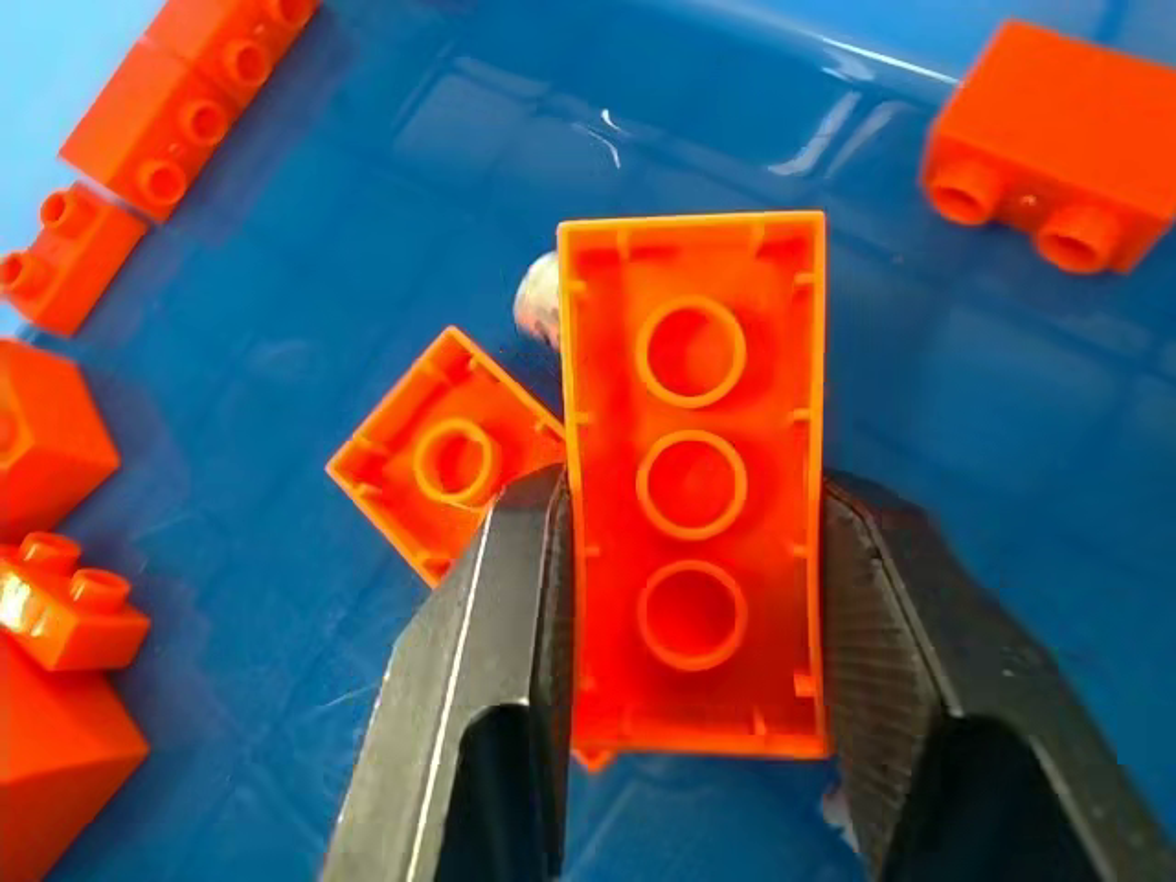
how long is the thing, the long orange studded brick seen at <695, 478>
around 65 mm

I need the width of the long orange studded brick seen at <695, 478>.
around 30 mm

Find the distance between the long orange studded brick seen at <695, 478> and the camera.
around 91 mm

